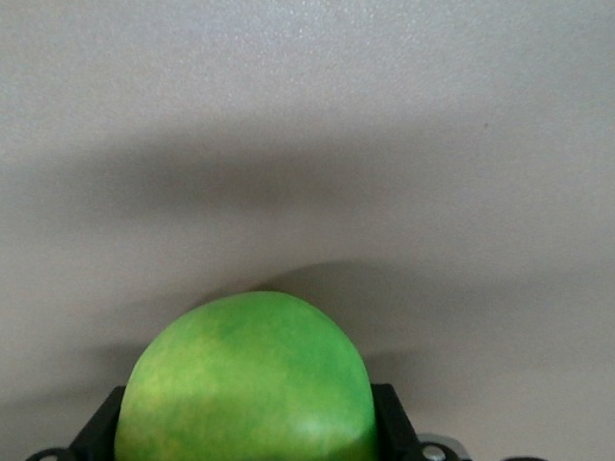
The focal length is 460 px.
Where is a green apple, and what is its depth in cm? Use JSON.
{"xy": [249, 408], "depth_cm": 11.4}
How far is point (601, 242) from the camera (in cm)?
16.0
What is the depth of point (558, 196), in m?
0.156
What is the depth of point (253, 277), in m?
0.168
